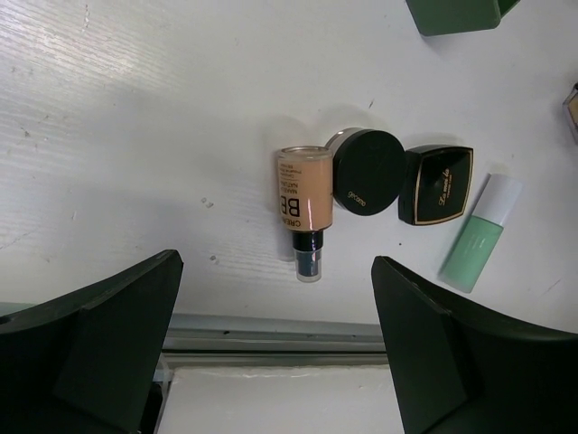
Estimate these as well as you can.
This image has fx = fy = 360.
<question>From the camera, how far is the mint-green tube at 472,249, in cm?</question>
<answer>33.5 centimeters</answer>
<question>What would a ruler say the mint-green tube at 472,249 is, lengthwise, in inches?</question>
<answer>2.7 inches</answer>
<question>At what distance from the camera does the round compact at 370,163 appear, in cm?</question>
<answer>24.7 centimeters</answer>
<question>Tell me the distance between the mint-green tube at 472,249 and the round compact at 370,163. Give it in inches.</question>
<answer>6.4 inches</answer>
